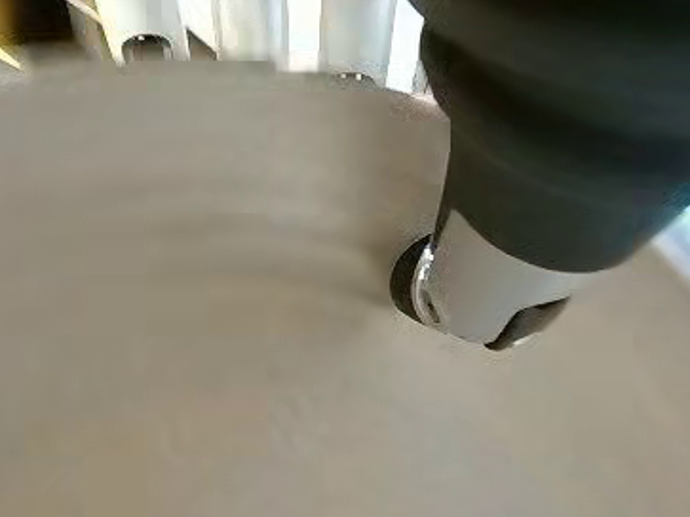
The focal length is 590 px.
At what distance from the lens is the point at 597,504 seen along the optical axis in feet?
0.426

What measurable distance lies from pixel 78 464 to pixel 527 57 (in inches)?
4.12

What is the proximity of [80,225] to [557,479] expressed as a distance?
0.113 m

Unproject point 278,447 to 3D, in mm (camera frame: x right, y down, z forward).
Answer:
(-14, 38, 123)

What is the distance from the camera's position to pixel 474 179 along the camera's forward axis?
8.4 cm

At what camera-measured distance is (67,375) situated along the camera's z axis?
0.117 meters

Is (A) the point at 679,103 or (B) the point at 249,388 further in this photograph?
(B) the point at 249,388

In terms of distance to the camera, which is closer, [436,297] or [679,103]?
[679,103]

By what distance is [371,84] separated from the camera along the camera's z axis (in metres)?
0.148

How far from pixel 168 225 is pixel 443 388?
0.233ft

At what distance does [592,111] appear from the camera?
66mm

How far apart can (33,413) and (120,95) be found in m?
0.068

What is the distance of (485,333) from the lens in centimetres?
11.2

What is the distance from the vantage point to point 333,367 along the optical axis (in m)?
0.134

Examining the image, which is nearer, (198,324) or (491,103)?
(491,103)

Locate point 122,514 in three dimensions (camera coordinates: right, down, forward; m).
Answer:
(-0.042, 0.048, 0.112)

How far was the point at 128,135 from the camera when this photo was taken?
0.410ft

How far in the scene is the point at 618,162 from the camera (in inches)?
2.74

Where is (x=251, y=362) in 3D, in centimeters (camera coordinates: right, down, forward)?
(-2.0, 2.2, 13.0)

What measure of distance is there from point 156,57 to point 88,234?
4.3 cm
